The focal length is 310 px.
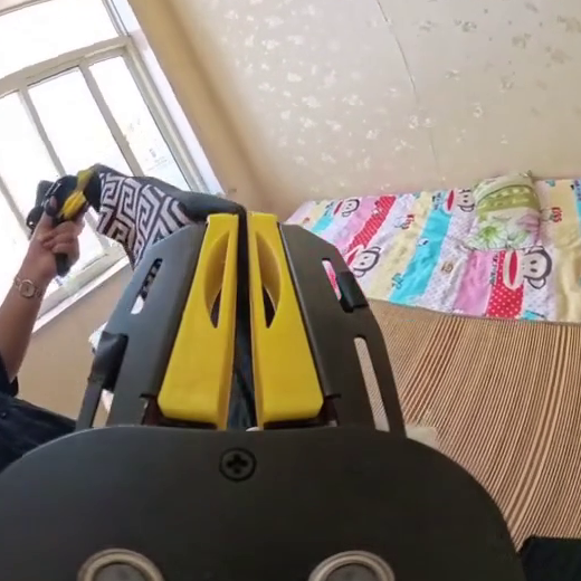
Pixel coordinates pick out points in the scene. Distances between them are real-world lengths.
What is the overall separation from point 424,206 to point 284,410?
1500mm

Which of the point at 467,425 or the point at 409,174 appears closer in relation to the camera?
the point at 467,425

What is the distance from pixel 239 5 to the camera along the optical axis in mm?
1184

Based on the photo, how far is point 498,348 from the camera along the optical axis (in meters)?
0.748

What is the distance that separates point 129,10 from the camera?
123.8 centimetres

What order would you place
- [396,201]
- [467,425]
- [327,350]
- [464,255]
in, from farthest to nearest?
[396,201]
[464,255]
[467,425]
[327,350]

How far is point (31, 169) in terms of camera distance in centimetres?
126.9

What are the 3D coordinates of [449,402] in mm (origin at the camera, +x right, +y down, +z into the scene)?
(390, 284, 713)

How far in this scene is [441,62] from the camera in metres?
0.965

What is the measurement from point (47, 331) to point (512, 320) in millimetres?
2070

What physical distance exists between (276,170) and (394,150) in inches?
32.46

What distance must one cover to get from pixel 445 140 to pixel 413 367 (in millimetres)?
999

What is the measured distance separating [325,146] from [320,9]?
0.737m

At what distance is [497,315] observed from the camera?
0.823 m

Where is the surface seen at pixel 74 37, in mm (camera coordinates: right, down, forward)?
(-1346, -1557, 1206)

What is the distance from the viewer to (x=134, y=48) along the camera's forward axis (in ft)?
4.722

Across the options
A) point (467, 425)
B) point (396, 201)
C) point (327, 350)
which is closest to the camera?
point (327, 350)

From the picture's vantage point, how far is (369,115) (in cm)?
134.3

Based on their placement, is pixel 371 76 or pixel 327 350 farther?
pixel 371 76

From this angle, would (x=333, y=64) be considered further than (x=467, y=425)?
Yes

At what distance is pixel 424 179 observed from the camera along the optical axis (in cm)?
141.9

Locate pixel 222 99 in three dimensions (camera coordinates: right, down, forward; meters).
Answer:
(-0.418, -1.232, 1.743)

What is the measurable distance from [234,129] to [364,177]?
958 millimetres
